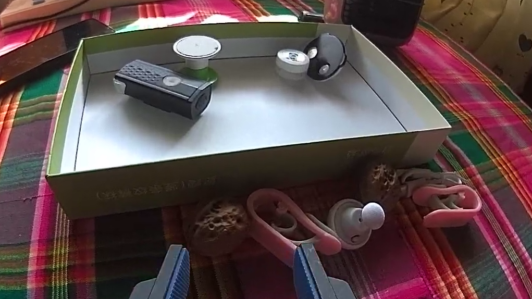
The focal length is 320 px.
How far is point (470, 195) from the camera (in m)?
0.169
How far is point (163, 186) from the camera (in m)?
0.151
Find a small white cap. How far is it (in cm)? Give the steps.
Location: (291, 62)
Edge pixels: (275, 64), (309, 64)
Size in the image = 309 - 275 = 34 px
Actual size ~ 2.6 cm
Distance = focal length * actual size / size in the image = 320 * 2.6 / 34 = 24.5 cm
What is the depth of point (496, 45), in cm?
62.5
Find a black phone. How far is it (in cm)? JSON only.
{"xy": [27, 62], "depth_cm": 23.8}
